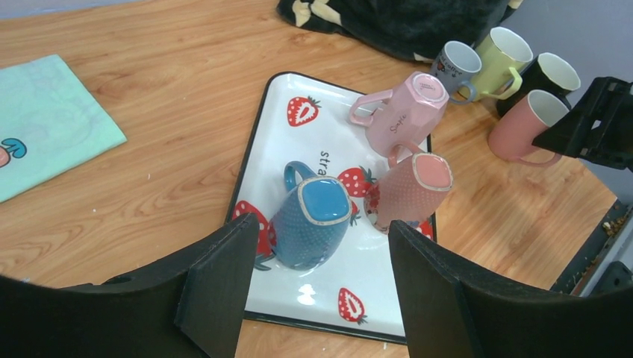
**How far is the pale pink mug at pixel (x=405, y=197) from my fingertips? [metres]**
0.231 m

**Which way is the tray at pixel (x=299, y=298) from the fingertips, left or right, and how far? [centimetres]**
2.5 cm to the left

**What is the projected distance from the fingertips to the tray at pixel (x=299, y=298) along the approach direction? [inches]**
1.8 in

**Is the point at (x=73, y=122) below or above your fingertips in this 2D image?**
above

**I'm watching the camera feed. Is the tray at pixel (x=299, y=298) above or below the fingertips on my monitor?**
below

